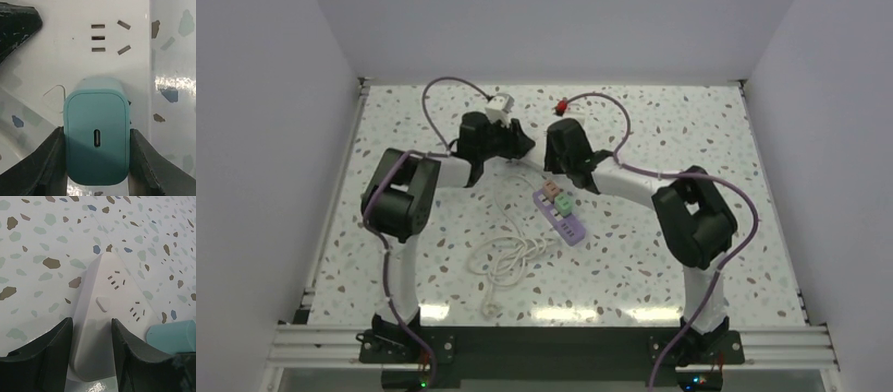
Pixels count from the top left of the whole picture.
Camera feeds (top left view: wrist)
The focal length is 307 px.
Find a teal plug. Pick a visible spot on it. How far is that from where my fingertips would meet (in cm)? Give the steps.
Where the fingertips would meet: pixel (98, 137), depth ≈ 14.9 cm
Teal plug: pixel (95, 158), depth ≈ 13.0 cm
Ahead = object depth − fingertip depth = 13.0 − 14.9 = -1.9 cm
Right of the fingertips ≈ -0.1 cm
Down from the fingertips ≈ 0.7 cm
Total distance = √(ahead² + right² + down²) = √((-1.9)² + (-0.1)² + 0.7²) = 2.0 cm
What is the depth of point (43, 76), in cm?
17.4
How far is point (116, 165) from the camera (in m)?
0.130
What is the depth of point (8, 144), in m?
0.220
